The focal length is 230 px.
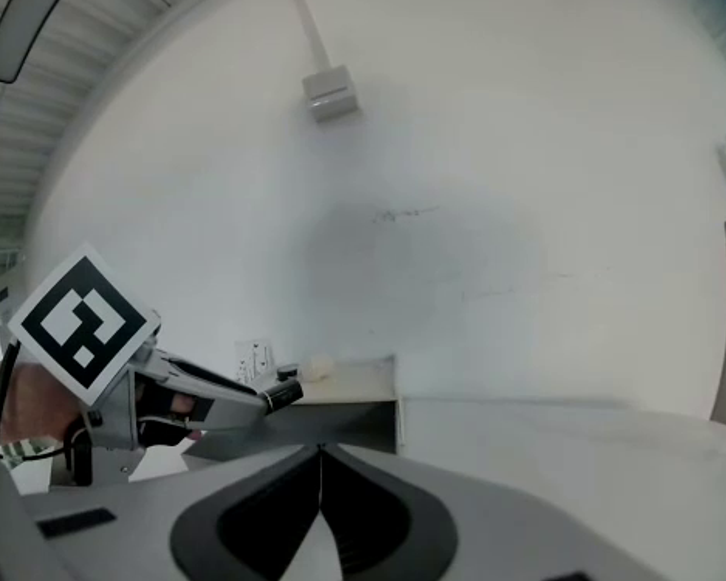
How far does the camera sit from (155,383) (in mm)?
99

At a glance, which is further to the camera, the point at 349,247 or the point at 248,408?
the point at 349,247

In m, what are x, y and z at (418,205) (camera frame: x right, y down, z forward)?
(0.093, -0.140, 0.387)

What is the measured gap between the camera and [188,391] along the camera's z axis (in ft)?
0.382

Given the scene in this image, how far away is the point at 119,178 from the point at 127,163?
63 millimetres

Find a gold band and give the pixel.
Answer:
(268, 398)

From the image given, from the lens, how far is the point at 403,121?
0.387 metres

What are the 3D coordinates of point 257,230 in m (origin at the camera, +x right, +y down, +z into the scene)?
(-0.203, -0.125, 0.432)

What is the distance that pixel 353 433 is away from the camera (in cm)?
27.9

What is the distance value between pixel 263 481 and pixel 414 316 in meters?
0.352

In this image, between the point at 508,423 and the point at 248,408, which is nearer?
the point at 248,408

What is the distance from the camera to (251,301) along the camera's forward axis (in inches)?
17.18

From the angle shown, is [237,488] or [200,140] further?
[200,140]

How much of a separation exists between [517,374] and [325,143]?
0.529 metres

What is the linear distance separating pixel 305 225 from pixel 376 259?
0.144 meters

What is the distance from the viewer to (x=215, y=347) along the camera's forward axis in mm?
452

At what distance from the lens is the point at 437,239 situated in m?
0.383

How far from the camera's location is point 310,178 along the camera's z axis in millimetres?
414
